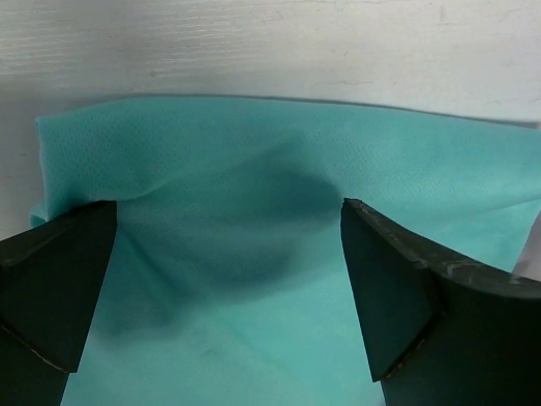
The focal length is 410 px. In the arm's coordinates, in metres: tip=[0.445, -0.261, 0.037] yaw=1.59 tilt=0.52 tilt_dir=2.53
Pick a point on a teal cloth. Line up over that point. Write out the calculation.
Teal cloth: at (226, 307)
Spot straight below the gripper: (224, 205)
Offset right in the picture ~ 0.000 m
Offset up in the picture ~ -0.051 m
Picture right, in the arm's axes = (cos(yaw), sin(yaw)) = (cos(1.59), sin(1.59)) = (-0.019, 1.000)
Picture up, in the arm's axes = (-sin(yaw), cos(yaw)) = (-1.000, -0.019)
Move = offset right * picture right + offset up * picture up = 0.000 * (-0.019, 1.000) + (-0.051) * (-1.000, -0.019) = (0.051, 0.001) m
Target = tip + move = (0.445, -0.261) + (0.051, 0.001) = (0.496, -0.260) m
Length of the move = sqrt(0.051**2 + 0.001**2) = 0.051 m
Already lined up (within 0.02 m)? 0.051 >= 0.02, so no
